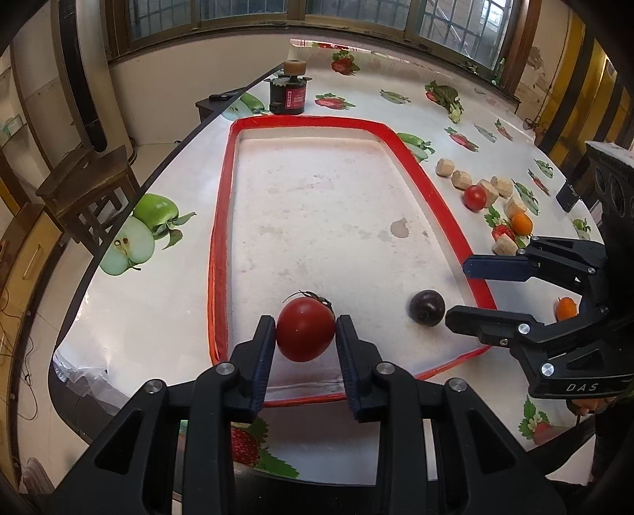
direction to move the red-rimmed white rectangular tray at pixel (327, 206) to reach the dark round plum, left or right: right
the red tomato at pixel (304, 322) is the destination; in depth from the camera, the red-rimmed white rectangular tray at pixel (327, 206) goes closer
In this photo, the way the red tomato at pixel (304, 322) must go, left or right, to reach the dark round plum is right.
toward the red-rimmed white rectangular tray at pixel (327, 206), the camera-relative depth direction for the dark round plum: farther
